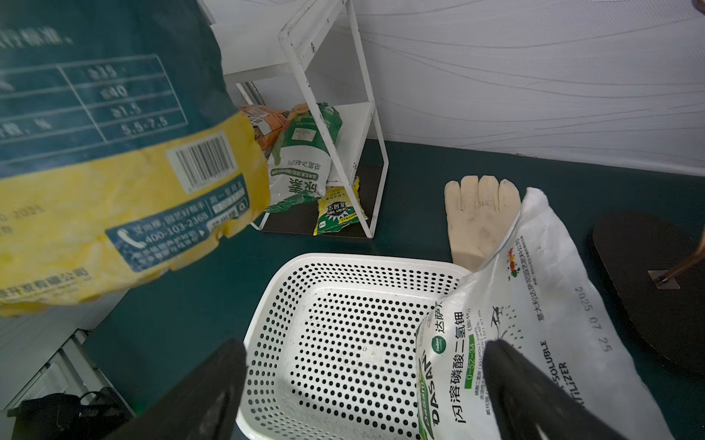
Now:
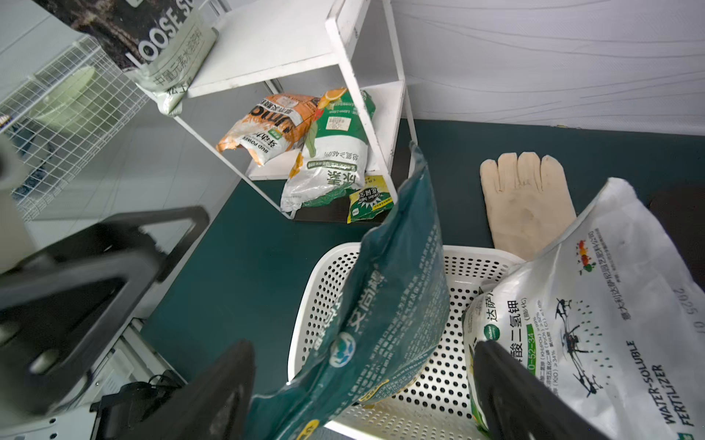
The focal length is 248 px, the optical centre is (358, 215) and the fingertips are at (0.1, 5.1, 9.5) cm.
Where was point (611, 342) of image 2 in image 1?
[529, 344]
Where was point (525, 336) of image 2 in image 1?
[467, 346]
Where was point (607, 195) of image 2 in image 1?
[529, 205]
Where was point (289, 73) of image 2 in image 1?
[249, 79]
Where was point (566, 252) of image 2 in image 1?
[501, 261]
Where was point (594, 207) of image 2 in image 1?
[520, 216]
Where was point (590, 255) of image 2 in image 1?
[516, 261]
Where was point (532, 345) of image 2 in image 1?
[472, 355]
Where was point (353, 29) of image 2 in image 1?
[310, 44]
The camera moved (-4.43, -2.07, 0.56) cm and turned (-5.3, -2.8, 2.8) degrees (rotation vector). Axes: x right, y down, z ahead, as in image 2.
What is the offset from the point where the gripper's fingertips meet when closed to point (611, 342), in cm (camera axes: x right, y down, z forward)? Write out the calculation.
Match in image 1: (529, 344)
Lens distortion: small
Corrected for the turn = (529, 344) rotated by (5.3, 2.8, -2.8) degrees = (545, 312)
Shift in x = 545 - 611 = -66 px
Pixels from centre = 545 - 358 = 187 px
Depth = (focal length * move right - pixels from centre * move ahead) / shift = (248 * (-4.43) - 187 * 0.56) / (-66) = (-1098.64 - 104.72) / (-66) = -1203.36 / (-66) = 18.2 cm
Right of the camera ~ 18.6 cm
Down from the camera ~ 8.8 cm
From the fingertips = (right, down, depth) - fingertips = (18.6, 8.8, 18.2) - (0.1, 5.1, 9.5) = (18.5, 3.7, 8.7) cm
Would the fingertips close on that exact spot? no
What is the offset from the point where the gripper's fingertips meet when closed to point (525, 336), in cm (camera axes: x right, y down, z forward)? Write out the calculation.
Match in image 1: (467, 346)
Lens distortion: small
Corrected for the turn = (467, 346) rotated by (5.3, 2.8, -2.8) degrees = (482, 315)
Shift in x = 482 - 525 = -43 px
Pixels from centre = 482 - 358 = 124 px
Depth = (focal length * move right - pixels from centre * move ahead) / shift = (248 * (-4.43) - 124 * 0.56) / (-43) = (-1098.64 - 69.44) / (-43) = -1168.08 / (-43) = 27.2 cm
Right of the camera ~ 18.3 cm
Down from the camera ~ 12.5 cm
From the fingertips = (right, down, depth) - fingertips = (18.3, 12.5, 27.2) - (0.1, 5.1, 9.5) = (18.2, 7.4, 17.7) cm
Would the fingertips close on that exact spot? no
